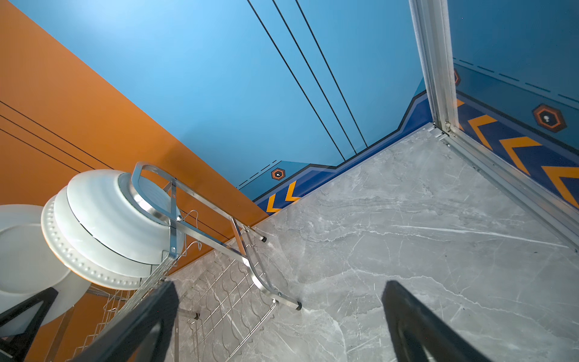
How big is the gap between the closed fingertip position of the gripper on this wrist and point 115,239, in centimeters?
28.7

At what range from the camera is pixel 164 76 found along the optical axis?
434 mm

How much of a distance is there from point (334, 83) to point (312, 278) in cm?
44.1

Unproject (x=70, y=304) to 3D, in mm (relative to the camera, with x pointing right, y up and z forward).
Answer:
(-340, -194, 326)

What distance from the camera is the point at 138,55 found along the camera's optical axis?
0.41 metres

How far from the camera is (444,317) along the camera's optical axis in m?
0.33

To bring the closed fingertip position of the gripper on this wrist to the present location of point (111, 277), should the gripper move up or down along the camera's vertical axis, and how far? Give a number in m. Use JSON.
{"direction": "down", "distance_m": 0.084}

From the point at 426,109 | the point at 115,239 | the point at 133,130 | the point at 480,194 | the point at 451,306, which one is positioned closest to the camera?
the point at 115,239

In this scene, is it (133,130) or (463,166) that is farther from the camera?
(133,130)

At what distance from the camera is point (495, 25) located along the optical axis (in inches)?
12.08

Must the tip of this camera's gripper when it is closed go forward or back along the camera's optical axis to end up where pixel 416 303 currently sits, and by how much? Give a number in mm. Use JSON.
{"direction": "back", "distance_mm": 17}

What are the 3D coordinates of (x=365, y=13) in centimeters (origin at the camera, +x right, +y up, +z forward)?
(16.5, 30.0, 40.3)

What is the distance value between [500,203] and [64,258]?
67.8cm

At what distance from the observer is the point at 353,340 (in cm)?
37.9

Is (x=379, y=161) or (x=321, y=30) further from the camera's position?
(x=379, y=161)

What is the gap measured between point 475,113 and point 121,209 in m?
0.69

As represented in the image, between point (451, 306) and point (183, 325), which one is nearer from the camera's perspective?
point (451, 306)

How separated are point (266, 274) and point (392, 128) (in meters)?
0.52

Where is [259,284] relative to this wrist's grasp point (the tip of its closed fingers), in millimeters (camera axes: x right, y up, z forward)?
(-44, -155, 312)

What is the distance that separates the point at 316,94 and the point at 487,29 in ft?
0.98

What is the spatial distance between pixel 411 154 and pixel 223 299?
26.25 inches

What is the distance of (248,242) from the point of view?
2.315 ft

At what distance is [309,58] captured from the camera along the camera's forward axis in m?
0.44

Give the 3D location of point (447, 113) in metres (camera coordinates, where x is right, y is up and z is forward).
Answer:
(0.417, 0.146, 0.514)

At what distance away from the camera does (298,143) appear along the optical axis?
1.874 feet

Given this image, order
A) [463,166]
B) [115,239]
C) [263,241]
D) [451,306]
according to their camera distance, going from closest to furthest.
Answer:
[115,239]
[451,306]
[463,166]
[263,241]

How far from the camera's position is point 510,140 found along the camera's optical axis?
39.2 centimetres
